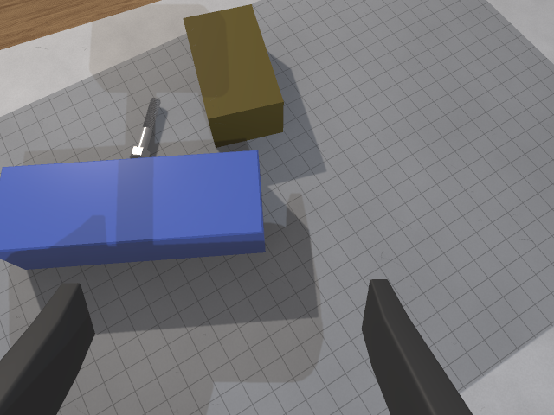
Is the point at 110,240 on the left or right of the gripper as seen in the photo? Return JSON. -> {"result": "left"}
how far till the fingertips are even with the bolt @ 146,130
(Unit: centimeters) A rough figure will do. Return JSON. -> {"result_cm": 13}
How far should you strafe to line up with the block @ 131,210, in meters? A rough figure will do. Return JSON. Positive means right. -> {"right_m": -0.05}
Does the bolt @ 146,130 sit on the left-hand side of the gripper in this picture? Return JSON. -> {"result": true}
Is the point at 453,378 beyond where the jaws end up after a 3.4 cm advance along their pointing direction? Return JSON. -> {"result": false}
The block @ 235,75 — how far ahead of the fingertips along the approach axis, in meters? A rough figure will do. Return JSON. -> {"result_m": 0.13}
